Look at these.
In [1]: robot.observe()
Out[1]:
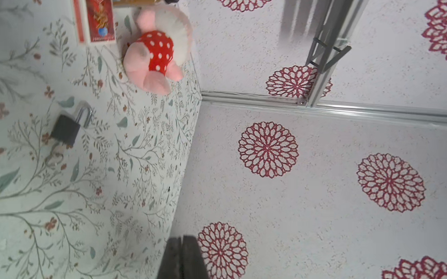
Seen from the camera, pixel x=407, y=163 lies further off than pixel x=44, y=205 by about 0.59 meters.
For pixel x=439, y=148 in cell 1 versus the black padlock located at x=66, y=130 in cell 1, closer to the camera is the black padlock located at x=66, y=130 in cell 1.
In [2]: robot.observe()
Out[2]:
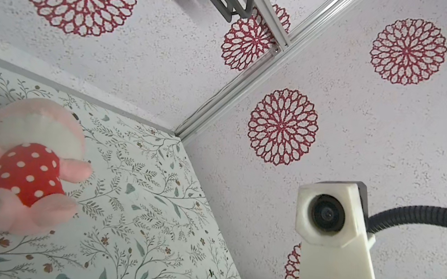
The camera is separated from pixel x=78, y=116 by 0.62 meters.
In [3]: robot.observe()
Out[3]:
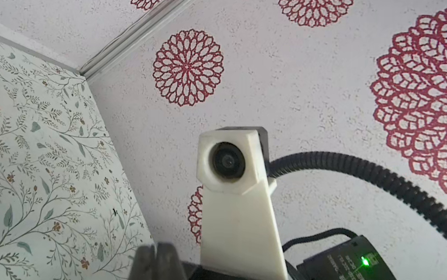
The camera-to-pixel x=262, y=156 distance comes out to 0.18 meters.
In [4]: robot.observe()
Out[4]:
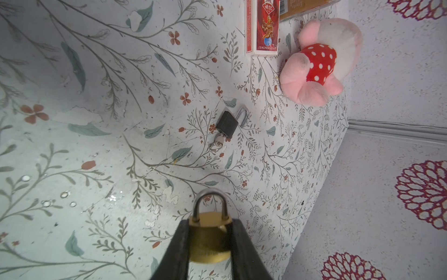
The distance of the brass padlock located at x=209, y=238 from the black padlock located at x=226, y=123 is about 0.16 meters.
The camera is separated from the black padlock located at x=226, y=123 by 0.23 meters.
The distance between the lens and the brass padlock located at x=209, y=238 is 0.08 meters.
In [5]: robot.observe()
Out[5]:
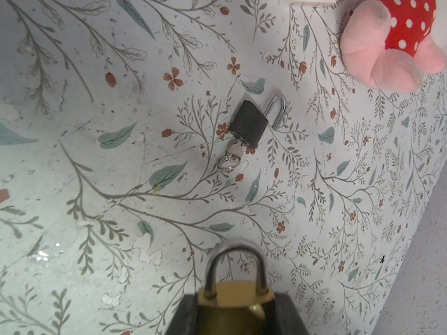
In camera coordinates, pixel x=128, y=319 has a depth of 0.22 meters.
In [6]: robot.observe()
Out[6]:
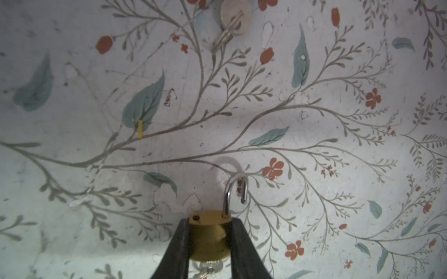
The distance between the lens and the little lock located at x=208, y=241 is 0.08 meters.
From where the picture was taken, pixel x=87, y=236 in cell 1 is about 0.33 meters away.
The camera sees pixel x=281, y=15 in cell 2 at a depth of 0.78 meters.
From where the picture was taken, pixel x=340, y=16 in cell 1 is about 0.46 meters away.
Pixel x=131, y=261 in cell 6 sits 0.10 meters from the camera.
